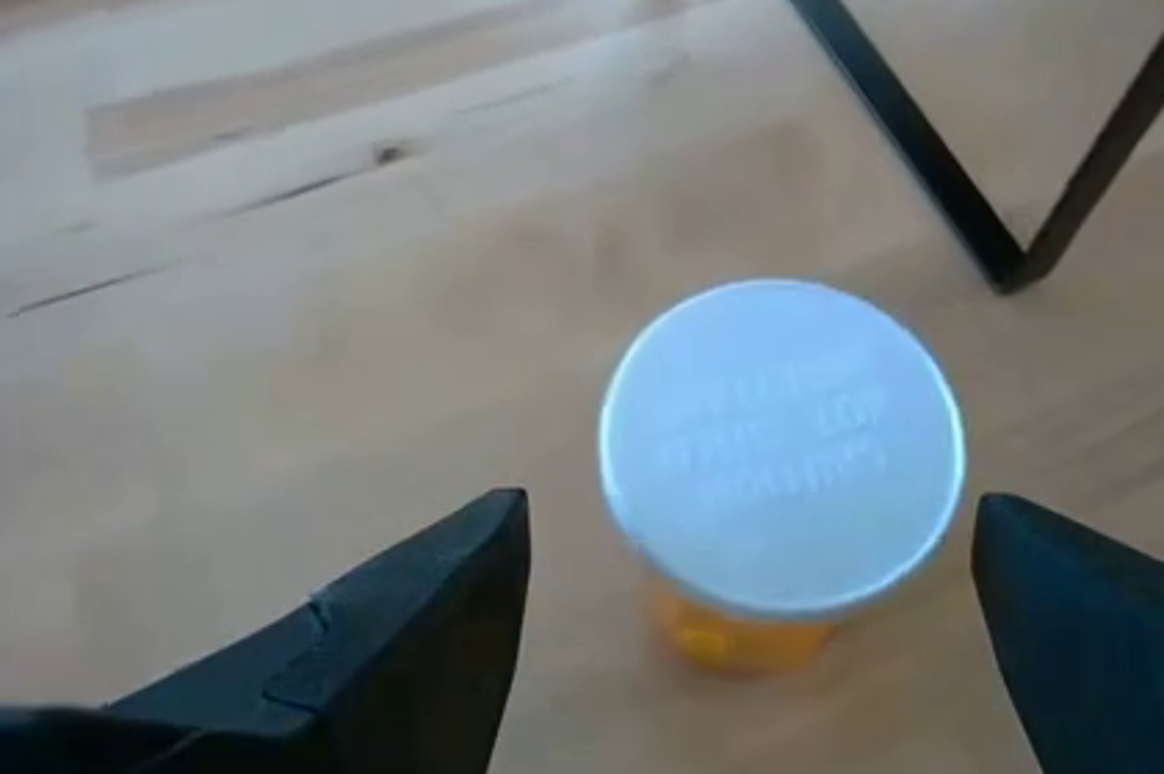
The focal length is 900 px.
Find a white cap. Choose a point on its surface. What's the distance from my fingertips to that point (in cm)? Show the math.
Where the fingertips would meet: pixel (772, 537), depth ≈ 11.0 cm
White cap: pixel (778, 429), depth ≈ 10.9 cm
Forward = object depth - fingertip depth = 10.9 - 11.0 = -0.1 cm
Right of the fingertips ≈ 0.1 cm
Down from the fingertips ≈ -1.3 cm
Total distance = √(forward² + right² + down²) = √((-0.1)² + 0.1² + (-1.3)²) = 1.3 cm
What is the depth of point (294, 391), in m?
0.178
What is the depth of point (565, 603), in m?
0.162
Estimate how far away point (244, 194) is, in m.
0.199
